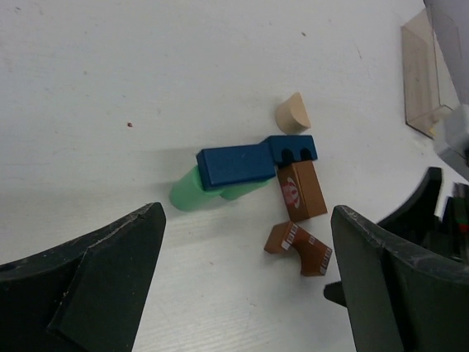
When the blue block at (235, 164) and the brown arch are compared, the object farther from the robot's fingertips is the brown arch.
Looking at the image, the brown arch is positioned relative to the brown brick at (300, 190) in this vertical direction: down.
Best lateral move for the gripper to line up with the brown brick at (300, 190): right.
